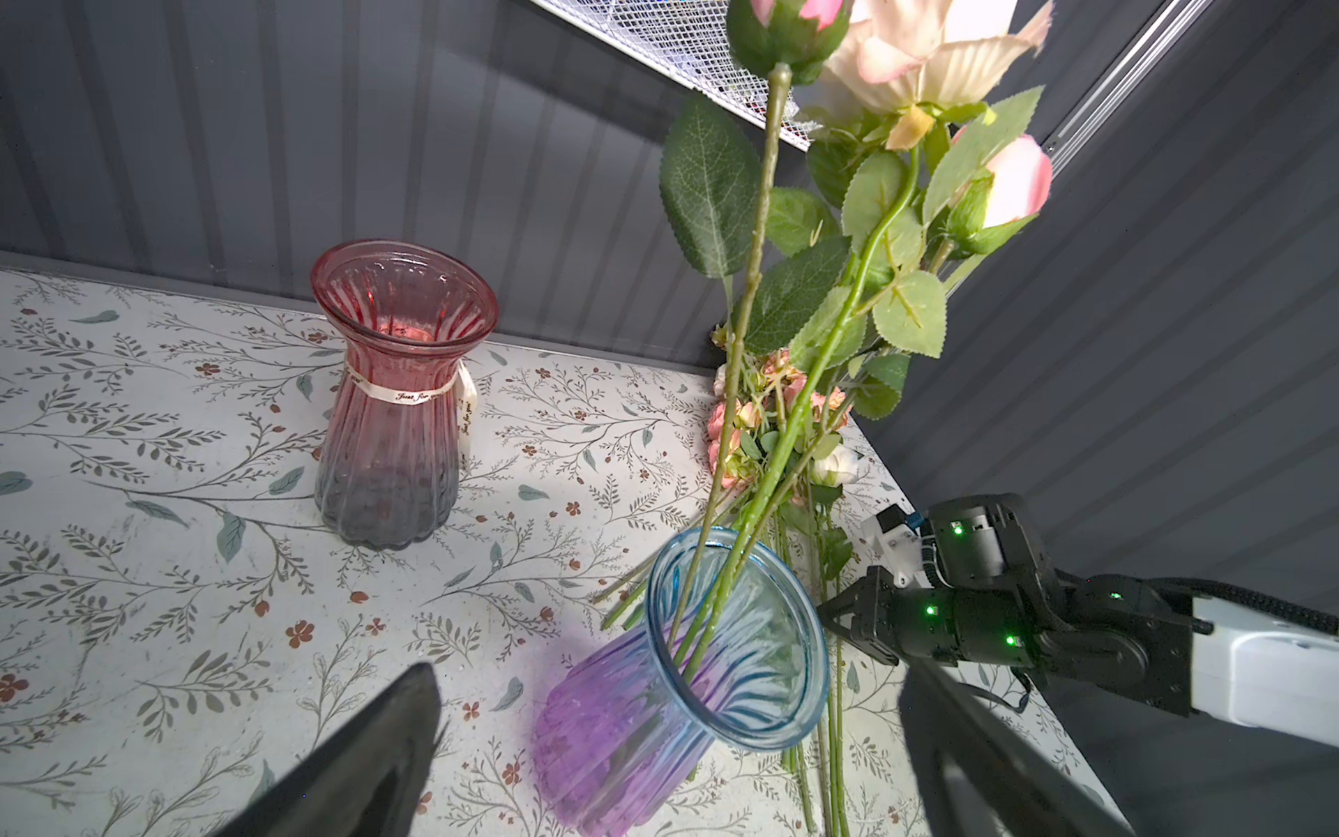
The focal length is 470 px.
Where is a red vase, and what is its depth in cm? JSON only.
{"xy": [411, 309], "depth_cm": 32.4}
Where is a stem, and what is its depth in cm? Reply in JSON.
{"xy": [778, 82], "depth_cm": 16.3}
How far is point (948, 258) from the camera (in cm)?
26.3
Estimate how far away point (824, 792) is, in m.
0.418
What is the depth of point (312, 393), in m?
0.451
